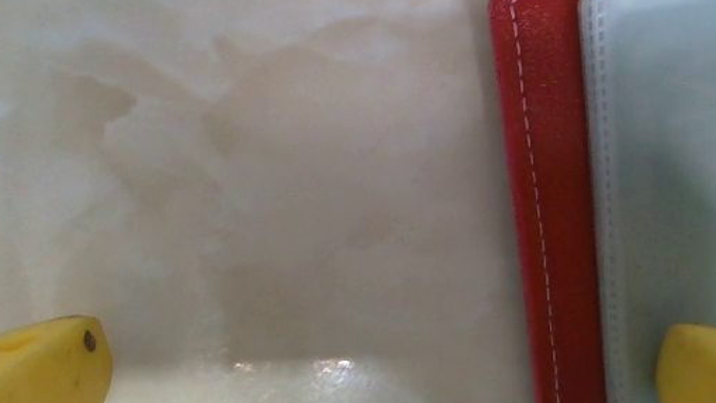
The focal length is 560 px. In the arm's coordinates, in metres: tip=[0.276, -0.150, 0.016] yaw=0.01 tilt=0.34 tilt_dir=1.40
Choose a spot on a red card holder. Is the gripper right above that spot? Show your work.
Red card holder: pixel (533, 11)
Going straight down, the gripper lands at: (381, 333)
Gap right in the image ≈ 0.023 m
Gap up in the image ≈ 0.057 m
Image right, in the arm's axes = (cos(yaw), sin(yaw)) = (cos(0.01), sin(0.01)) = (1.000, 0.010)
Image up, in the arm's axes = (-sin(yaw), cos(yaw)) = (-0.010, 1.000)
Move = gap right × image right + gap up × image up = 0.023 × (1.000, 0.010) + 0.057 × (-0.010, 1.000) = (0.022, 0.057) m
Target = tip + move = (0.276, -0.150) + (0.022, 0.057) = (0.298, -0.093) m
Length of the move = √(0.022² + 0.057²) = 0.061 m
Lined up (within 0.02 m)? 0.061 ≥ 0.02, so no
